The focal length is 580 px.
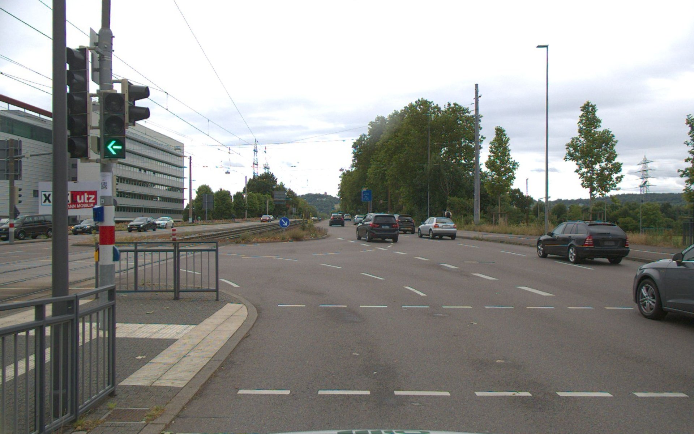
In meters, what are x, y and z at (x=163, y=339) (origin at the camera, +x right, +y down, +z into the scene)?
(-2.37, 1.51, 7.32)

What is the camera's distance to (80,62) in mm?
7412

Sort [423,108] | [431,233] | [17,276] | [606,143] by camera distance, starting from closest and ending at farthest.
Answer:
[17,276] → [606,143] → [431,233] → [423,108]

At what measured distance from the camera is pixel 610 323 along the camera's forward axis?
8.71 m

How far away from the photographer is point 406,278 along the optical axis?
15.0m

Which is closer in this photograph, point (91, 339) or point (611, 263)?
point (91, 339)

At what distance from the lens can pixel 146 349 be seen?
6.74 metres

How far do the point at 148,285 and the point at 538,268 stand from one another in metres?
11.7

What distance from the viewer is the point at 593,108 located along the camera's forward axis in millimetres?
35803

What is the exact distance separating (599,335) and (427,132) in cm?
5965

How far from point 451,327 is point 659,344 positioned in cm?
265

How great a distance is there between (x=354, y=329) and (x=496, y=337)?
1.94m

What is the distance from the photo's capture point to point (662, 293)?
29.6ft

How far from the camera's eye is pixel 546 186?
39.1 meters

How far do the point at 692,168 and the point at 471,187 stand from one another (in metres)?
38.0

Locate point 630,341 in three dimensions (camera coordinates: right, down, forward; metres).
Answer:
(3.57, 1.57, 7.50)

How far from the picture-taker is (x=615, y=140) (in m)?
34.9

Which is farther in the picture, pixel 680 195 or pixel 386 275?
pixel 680 195

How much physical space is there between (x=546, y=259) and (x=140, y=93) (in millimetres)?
16959

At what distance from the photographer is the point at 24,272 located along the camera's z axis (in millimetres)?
16040

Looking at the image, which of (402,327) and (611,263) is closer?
(402,327)

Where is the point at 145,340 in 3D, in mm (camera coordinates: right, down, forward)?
(-2554, 1484, 7176)

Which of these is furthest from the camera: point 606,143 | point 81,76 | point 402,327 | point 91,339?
point 606,143
